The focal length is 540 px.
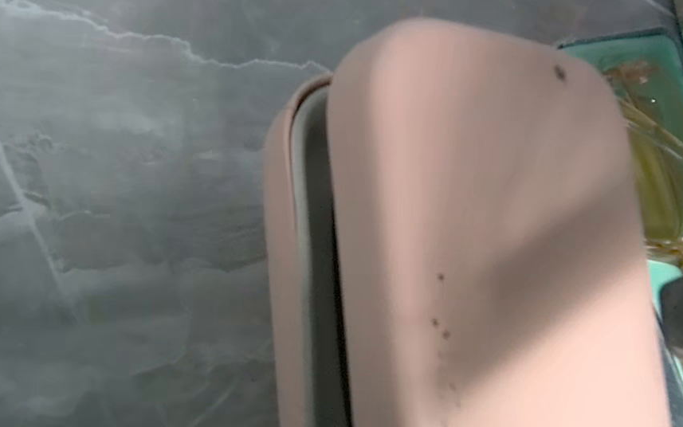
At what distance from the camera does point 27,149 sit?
0.13 m

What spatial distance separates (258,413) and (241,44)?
3.89 inches

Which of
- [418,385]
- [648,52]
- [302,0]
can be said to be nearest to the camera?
[418,385]

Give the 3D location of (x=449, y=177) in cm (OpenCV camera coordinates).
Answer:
(1.5, -0.5, 7.6)

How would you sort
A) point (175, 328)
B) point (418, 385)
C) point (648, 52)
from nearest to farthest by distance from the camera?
point (418, 385) → point (175, 328) → point (648, 52)

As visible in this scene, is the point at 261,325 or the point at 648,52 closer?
the point at 261,325

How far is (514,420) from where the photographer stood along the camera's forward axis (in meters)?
0.08

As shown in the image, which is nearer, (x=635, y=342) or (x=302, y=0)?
(x=635, y=342)

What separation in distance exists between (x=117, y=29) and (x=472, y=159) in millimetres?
116

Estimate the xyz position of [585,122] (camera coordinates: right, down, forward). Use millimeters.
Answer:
(42, -15, 94)

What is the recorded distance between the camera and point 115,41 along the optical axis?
5.80 inches

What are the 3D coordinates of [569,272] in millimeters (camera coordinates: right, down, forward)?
(36, 9, 86)

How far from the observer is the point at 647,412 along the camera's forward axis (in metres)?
0.09

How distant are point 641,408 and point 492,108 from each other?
53 millimetres

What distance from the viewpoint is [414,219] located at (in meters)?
0.07

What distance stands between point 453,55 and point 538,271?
0.109 ft

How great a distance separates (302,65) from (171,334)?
0.273 ft

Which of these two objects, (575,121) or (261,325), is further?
(261,325)

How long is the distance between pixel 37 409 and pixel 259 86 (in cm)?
9.6

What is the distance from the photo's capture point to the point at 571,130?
0.301ft

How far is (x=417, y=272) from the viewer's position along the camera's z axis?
72mm

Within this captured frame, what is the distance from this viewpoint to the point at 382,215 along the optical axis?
7.2 cm

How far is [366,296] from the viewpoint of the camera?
7.3 cm
